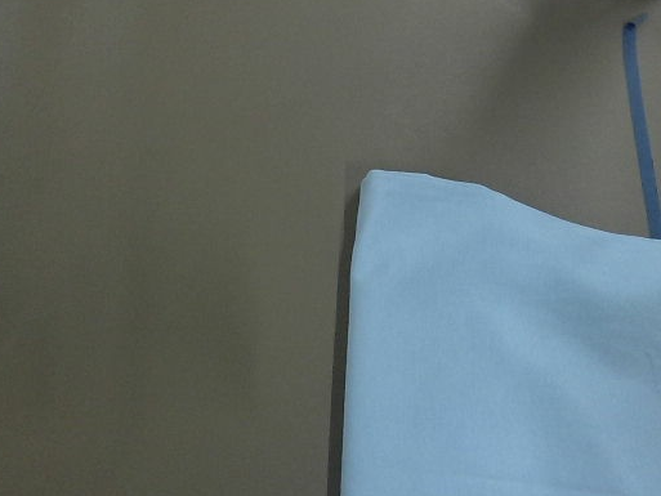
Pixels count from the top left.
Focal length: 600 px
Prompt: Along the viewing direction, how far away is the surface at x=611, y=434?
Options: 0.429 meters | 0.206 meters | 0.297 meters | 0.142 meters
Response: 0.297 meters

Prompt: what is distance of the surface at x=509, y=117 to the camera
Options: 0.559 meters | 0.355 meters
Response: 0.355 meters

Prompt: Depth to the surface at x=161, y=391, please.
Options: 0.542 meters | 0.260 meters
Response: 0.260 meters

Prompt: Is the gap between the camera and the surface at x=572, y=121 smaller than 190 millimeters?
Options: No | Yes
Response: No

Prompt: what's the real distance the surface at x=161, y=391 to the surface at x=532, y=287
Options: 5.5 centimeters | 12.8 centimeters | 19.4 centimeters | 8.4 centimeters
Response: 19.4 centimeters

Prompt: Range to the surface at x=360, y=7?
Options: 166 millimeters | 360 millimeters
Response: 360 millimeters

